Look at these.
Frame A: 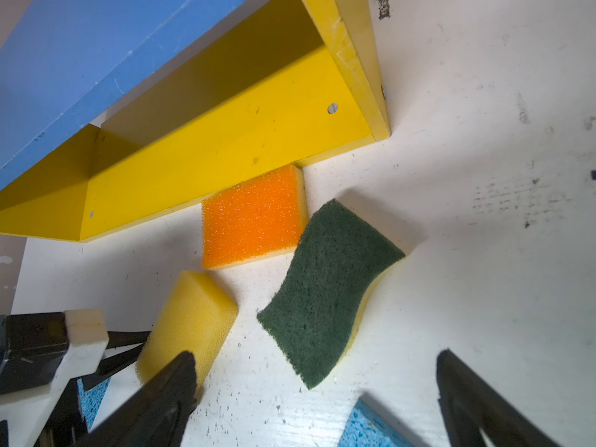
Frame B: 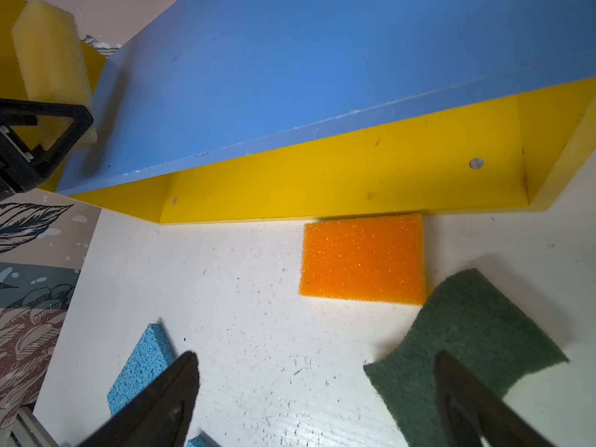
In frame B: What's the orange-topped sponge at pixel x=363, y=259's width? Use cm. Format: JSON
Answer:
{"answer_cm": 6.9}
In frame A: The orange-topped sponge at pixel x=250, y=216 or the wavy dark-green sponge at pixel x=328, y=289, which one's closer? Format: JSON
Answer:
{"answer": "wavy dark-green sponge"}
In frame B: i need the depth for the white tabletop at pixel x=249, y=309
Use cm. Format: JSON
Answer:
{"answer_cm": 29.5}
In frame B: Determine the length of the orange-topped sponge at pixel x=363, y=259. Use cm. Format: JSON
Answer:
{"answer_cm": 11.3}
